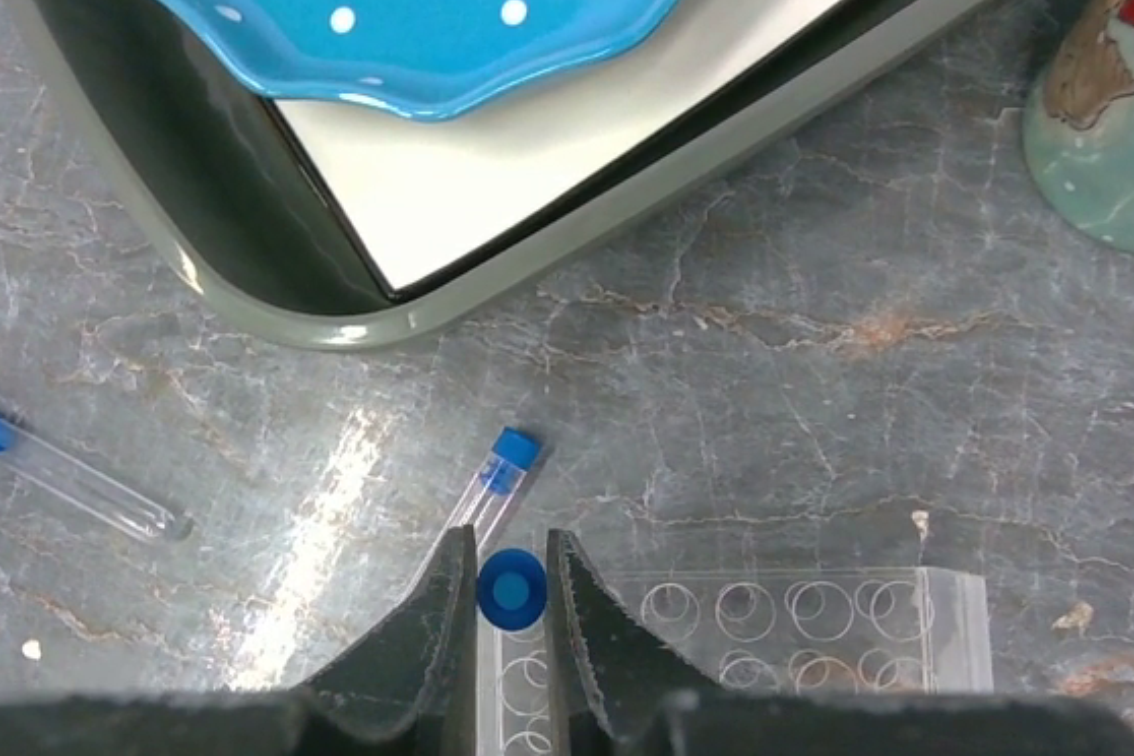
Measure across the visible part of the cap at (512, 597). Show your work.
True size ≈ 1.5 cm
Endpoints: (512, 549), (512, 631)
Size in the image = 631 − 549 = 82 px
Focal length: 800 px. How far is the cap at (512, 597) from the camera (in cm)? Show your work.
Distance from the camera = focal length × true size ÷ size in the image = 800 × 1.5 ÷ 82 = 14.6 cm
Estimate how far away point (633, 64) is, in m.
0.22
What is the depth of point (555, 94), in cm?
21.9
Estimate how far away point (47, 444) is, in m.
0.27
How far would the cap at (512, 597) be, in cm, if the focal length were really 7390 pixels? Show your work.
Distance from the camera = focal length × true size ÷ size in the image = 7390 × 1.5 ÷ 82 = 135.2 cm
